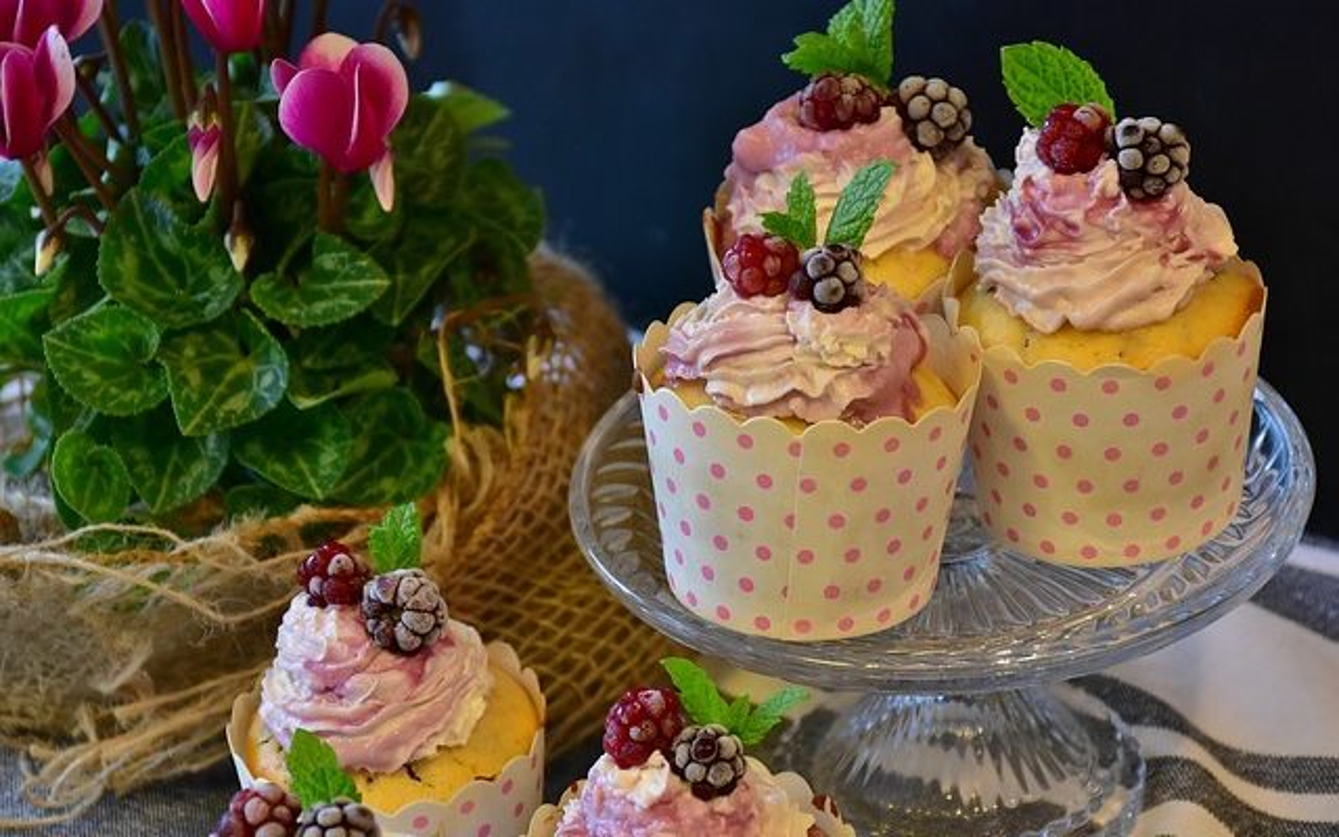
Query: In this image, is the blackberry at (404, 612) narrower than 0.7 cm? Answer yes or no.
Result: No
Query: Can the hand, opened 4 cm, get around the sugar-dusted blackberry at (1149, 155)? Answer yes or no.
Result: Yes
Query: How far would I have to move to get from the sugar-dusted blackberry at (1149, 155) to the blackberry at (404, 612) in a straight line, in centimeters? Round it.
Result: Roughly 18 cm
